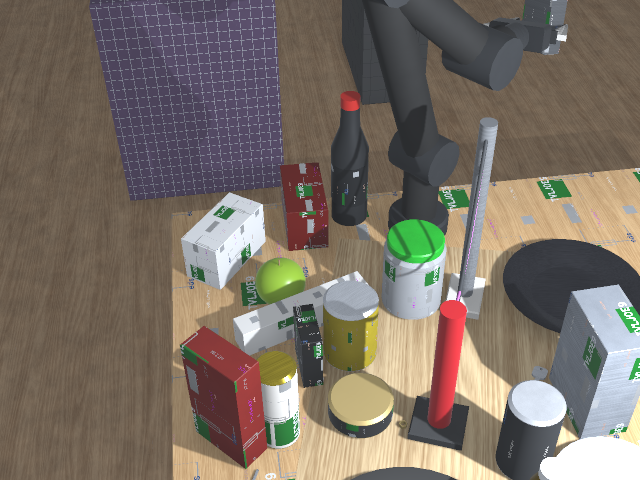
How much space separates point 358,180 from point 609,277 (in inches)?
16.23

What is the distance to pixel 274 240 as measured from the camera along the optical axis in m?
1.349

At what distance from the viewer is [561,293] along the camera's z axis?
124.1 centimetres

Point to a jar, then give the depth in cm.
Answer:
(413,269), 113.8 cm

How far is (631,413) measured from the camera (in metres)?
1.032

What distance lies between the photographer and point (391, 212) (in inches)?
52.85

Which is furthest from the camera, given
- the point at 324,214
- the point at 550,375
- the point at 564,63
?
the point at 564,63

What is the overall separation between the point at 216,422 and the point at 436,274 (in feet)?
1.211

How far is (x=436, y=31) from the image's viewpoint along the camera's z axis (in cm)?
104.2

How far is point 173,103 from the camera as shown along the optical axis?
2.435m

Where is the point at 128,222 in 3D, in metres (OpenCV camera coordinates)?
(-0.594, -0.054, 2.569)

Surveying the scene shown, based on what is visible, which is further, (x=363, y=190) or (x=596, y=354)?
(x=363, y=190)

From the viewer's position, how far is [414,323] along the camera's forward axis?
1.206m

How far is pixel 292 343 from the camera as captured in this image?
3.874 feet

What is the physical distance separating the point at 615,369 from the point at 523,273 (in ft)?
1.049

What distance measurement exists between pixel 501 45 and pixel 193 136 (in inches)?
62.04

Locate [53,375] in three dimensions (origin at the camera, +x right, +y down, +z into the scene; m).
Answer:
(-0.681, 0.346, 2.114)

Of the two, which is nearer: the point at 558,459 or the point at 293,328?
the point at 558,459
